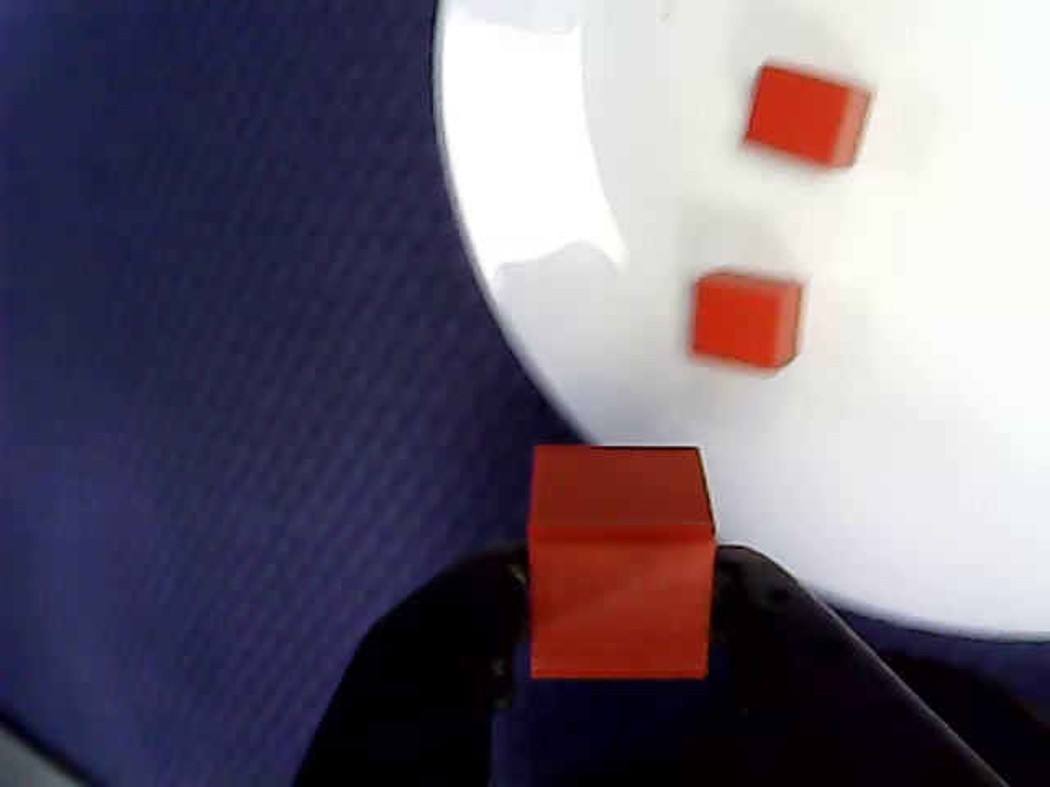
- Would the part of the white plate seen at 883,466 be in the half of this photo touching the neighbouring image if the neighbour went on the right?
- Yes.
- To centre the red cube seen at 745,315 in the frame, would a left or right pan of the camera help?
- Right.
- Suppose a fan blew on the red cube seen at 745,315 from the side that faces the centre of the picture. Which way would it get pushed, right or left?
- Right.
